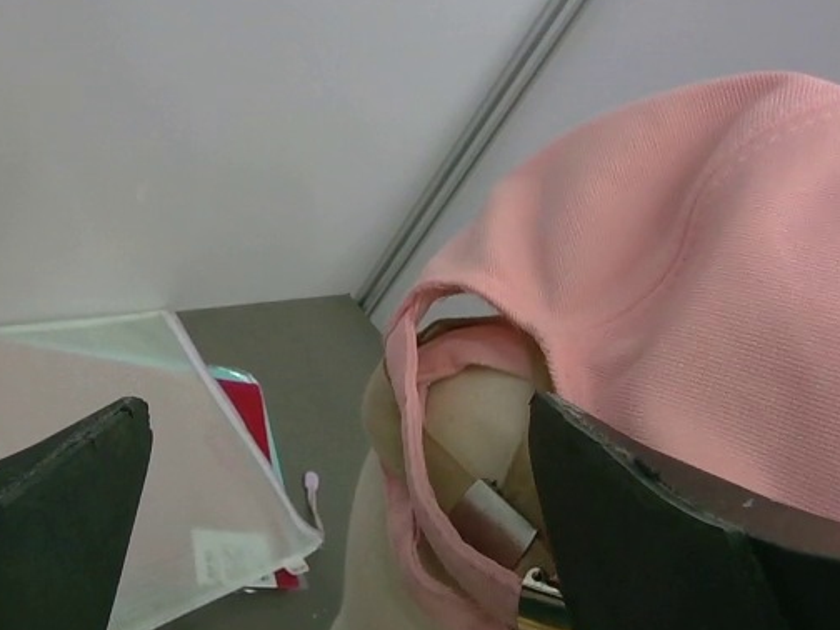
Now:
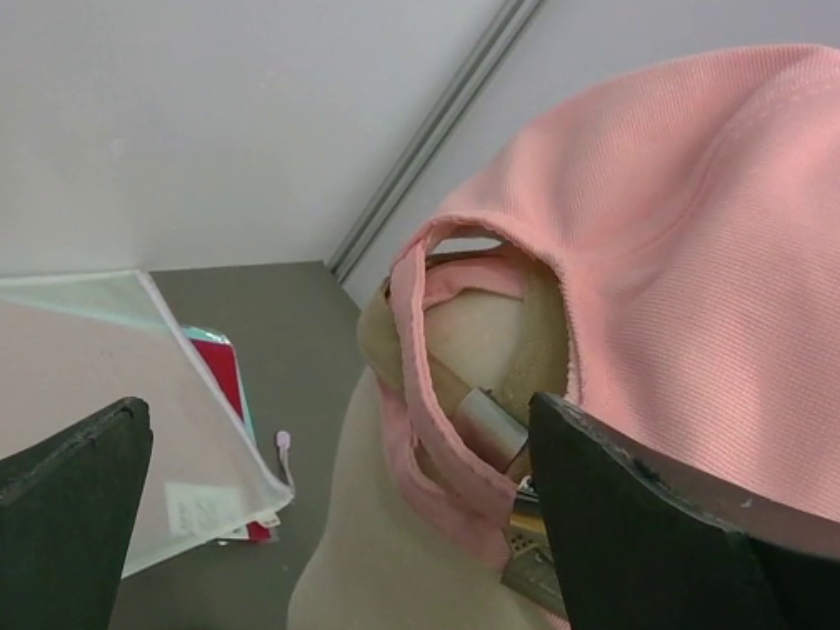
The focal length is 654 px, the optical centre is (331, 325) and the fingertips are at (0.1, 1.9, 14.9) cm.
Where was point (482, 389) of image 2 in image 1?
[486, 481]
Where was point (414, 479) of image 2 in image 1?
[417, 577]
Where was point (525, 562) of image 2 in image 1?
out of view
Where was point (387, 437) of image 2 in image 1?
[391, 526]
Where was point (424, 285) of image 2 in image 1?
[417, 362]
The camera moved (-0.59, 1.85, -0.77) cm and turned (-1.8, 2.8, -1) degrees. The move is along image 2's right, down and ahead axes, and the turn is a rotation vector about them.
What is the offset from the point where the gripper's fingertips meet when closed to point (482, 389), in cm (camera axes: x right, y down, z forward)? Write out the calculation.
Same point in image 1: (486, 481)
Lens distortion: small
Corrected for the turn = (486, 481) rotated by (1.8, -2.8, 1) degrees = (449, 460)
Shift in y = 460 - 389 = 71 px
Pixels from centre = 460 - 325 = 135 px
Depth = (focal length * move down - pixels from centre * move ahead) / shift = (654 * 1.85 - 135 * (-0.77)) / 71 = (1209.9 - (-103.95)) / 71 = 1313.85 / 71 = 18.5 cm
Right of the camera = (x - centre x) * depth / focal length = (482 - 331) * 18.5 / 654 = 4.3 cm
Down from the camera = (y - centre y) * depth / focal length = (389 - 325) * 18.5 / 654 = 1.8 cm
From the fingertips = (right, down, depth) - fingertips = (4.3, 1.8, 18.5) - (0.1, 1.9, 14.9) = (4.2, -0.1, 3.6) cm
Would closing now pinch that exact spot? no
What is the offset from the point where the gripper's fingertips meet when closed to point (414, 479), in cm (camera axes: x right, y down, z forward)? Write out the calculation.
Same point in image 1: (417, 577)
Lens distortion: small
Corrected for the turn = (417, 577) rotated by (1.8, -2.8, 1) degrees = (380, 554)
Shift in y = 554 - 479 = 75 px
Pixels from centre = 554 - 325 = 229 px
Depth = (focal length * move down - pixels from centre * move ahead) / shift = (654 * 1.85 - 229 * (-0.77)) / 75 = (1209.9 - (-176.33)) / 75 = 1386.23 / 75 = 18.5 cm
Right of the camera = (x - centre x) * depth / focal length = (414 - 331) * 18.5 / 654 = 2.3 cm
Down from the camera = (y - centre y) * depth / focal length = (479 - 325) * 18.5 / 654 = 4.4 cm
From the fingertips = (right, down, depth) - fingertips = (2.3, 4.4, 18.5) - (0.1, 1.9, 14.9) = (2.2, 2.5, 3.6) cm
Would closing now pinch that exact spot? no
